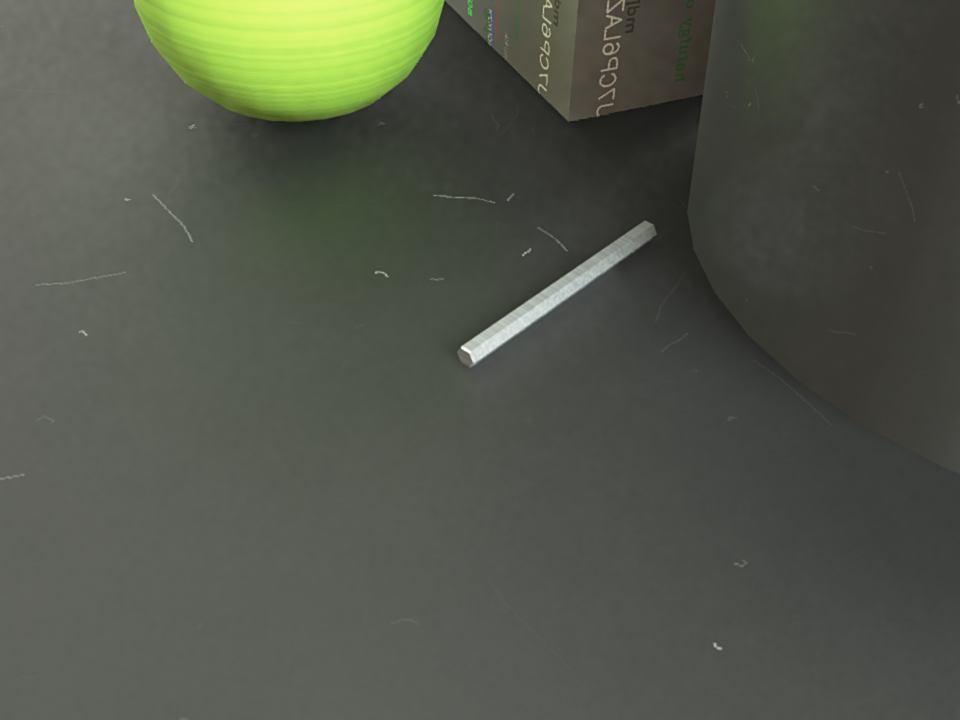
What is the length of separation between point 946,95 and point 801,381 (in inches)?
2.88

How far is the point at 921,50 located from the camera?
18.7 centimetres

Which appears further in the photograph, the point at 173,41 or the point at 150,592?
the point at 173,41

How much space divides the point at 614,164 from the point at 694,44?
4.8 centimetres

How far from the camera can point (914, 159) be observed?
0.196m

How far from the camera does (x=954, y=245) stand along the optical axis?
7.79 inches

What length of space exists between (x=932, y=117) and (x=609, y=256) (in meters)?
0.091

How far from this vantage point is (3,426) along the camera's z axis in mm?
225

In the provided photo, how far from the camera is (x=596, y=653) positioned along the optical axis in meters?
0.188

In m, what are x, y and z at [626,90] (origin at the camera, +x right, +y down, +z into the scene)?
(0.042, -0.077, 0.326)

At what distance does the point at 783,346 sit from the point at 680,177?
0.077m

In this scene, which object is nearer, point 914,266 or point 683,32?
point 914,266

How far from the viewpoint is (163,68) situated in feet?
1.132

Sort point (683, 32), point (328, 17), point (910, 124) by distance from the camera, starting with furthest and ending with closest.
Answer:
1. point (683, 32)
2. point (328, 17)
3. point (910, 124)

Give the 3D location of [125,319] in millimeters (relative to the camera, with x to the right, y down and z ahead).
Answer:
(-78, -9, 252)

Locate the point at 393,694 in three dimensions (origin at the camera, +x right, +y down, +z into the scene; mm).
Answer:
(-14, 53, 181)

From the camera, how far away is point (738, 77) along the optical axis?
0.777ft

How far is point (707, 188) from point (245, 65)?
11.6 centimetres

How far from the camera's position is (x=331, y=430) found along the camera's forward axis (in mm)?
227

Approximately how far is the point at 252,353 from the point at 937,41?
0.145 m

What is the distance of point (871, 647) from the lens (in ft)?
0.625

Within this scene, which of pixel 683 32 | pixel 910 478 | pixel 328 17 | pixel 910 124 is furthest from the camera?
pixel 683 32

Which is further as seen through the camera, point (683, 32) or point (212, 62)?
point (683, 32)
